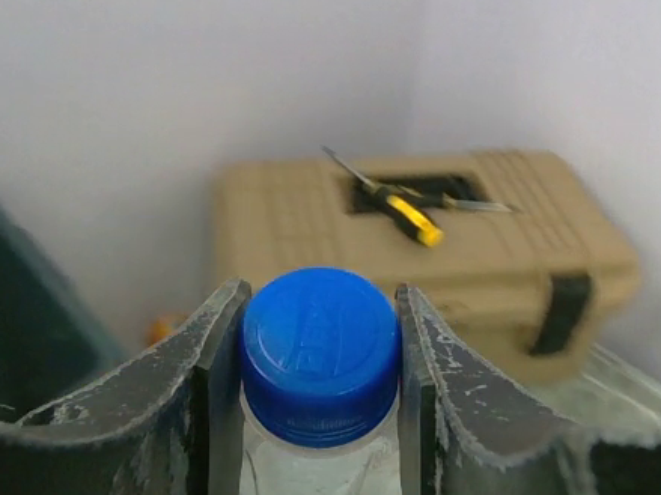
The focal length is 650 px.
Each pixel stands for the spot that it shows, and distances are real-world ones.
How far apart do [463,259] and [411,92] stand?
1.258 ft

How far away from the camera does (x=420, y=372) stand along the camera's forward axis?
0.095m

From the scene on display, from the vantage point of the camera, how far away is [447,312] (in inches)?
25.07

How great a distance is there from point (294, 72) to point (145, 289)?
31.2 cm

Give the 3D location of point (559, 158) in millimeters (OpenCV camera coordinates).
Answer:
(285, -110, 793)

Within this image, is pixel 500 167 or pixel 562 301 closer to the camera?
pixel 562 301

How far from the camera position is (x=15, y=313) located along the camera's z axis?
20.42 inches

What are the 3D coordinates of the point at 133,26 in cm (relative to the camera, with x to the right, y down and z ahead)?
(-18.1, -20.4, 59.7)

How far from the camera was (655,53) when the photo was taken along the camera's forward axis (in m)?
0.674

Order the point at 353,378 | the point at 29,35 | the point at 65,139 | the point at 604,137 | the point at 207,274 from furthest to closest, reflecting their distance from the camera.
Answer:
1. the point at 207,274
2. the point at 604,137
3. the point at 65,139
4. the point at 29,35
5. the point at 353,378

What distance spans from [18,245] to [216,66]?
12.72 inches

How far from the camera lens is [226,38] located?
673 millimetres

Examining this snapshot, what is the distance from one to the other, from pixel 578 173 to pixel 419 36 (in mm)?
287

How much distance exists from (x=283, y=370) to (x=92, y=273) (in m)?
0.651

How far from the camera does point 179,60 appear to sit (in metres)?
0.651

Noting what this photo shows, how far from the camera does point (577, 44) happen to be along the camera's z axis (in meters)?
0.734

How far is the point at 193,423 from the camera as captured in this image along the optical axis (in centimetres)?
8.6

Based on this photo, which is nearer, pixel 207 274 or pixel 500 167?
pixel 500 167

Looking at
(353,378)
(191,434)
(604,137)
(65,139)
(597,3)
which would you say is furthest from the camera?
(604,137)

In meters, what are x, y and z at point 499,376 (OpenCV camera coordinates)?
(0.024, 0.018, 0.091)

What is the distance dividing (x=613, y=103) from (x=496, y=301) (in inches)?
11.41

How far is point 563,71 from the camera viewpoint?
76.1 cm

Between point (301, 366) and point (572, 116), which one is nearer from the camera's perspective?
point (301, 366)
